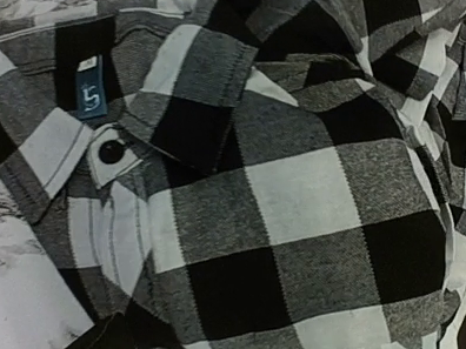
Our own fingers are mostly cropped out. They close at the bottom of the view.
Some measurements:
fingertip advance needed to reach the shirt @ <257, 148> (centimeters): 8.6
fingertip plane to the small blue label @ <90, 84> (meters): 0.120
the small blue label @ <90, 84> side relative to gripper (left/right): left
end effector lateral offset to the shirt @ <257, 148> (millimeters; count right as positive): -16
